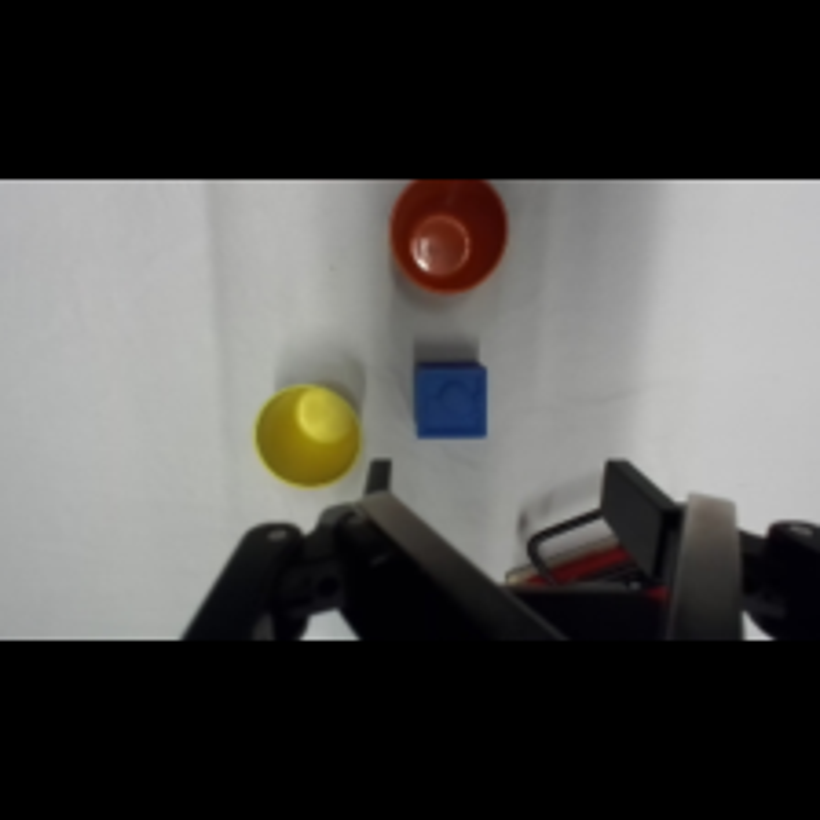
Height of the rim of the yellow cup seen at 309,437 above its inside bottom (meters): 0.071
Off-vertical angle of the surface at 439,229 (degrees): 85
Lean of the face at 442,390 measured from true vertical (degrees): 88
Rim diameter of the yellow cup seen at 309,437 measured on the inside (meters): 0.072
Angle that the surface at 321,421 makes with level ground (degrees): 3
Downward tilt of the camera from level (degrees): 78
